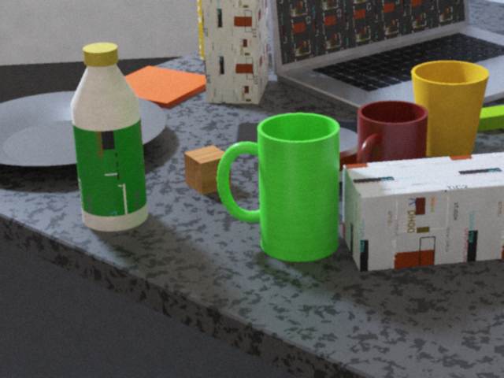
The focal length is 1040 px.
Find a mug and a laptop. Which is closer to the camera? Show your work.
Mug: pixel (292, 185), depth ≈ 86.8 cm
Laptop: pixel (375, 46), depth ≈ 142.1 cm
Comparison: 86.8 < 142.1
Answer: mug
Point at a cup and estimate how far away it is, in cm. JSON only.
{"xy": [450, 104], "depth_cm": 105.9}
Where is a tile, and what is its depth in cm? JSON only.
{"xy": [165, 85], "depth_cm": 131.8}
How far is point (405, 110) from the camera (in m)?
1.014
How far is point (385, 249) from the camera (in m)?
0.871
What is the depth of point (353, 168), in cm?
90.1
